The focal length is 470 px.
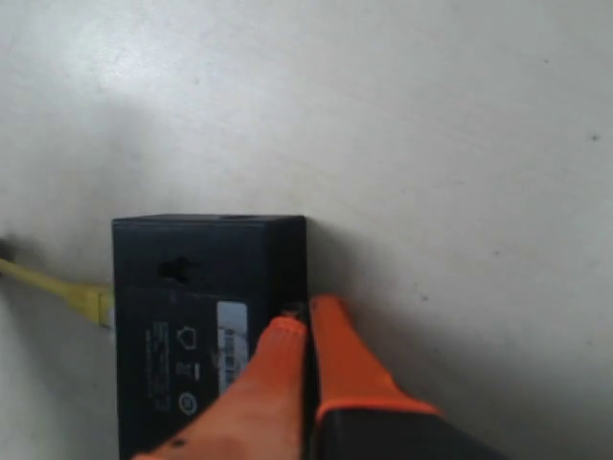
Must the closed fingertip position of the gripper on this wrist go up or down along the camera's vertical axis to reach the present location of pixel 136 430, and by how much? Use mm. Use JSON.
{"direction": "down", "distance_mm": 25}

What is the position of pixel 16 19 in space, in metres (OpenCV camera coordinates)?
(-0.121, -0.079, 0.198)

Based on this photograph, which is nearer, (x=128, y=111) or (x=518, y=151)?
(x=518, y=151)

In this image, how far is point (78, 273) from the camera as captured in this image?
18.5 centimetres

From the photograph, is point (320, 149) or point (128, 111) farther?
point (128, 111)

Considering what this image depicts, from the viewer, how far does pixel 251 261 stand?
11.1 cm

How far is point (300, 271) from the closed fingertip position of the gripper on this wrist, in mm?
20

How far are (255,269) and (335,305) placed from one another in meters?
0.02

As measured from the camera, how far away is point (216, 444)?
0.202 ft

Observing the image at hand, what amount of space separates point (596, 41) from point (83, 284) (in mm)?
181

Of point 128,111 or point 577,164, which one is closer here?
point 577,164

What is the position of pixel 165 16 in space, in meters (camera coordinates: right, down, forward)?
(-0.049, -0.068, 0.167)

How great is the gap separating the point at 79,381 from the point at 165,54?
127mm

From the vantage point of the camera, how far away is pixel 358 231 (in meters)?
0.14

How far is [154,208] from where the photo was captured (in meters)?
0.17

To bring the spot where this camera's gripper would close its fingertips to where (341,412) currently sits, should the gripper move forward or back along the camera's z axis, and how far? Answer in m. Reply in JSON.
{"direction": "back", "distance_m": 0.050}

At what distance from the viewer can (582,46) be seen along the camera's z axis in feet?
0.38

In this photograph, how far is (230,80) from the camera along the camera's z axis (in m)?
0.16

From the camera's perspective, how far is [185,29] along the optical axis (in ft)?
0.54

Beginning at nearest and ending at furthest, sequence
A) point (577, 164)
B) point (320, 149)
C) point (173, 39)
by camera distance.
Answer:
point (577, 164) < point (320, 149) < point (173, 39)

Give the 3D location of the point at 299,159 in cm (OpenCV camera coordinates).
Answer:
(-0.2, -1.5, 14.5)

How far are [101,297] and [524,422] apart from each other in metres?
0.14

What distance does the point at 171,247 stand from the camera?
119 millimetres

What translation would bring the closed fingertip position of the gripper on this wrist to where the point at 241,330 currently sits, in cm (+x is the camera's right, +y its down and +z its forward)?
(-1.7, -0.5, -0.8)

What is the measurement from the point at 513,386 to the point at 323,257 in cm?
6.1

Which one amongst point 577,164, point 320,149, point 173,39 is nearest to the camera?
point 577,164

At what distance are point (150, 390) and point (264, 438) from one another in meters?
0.07
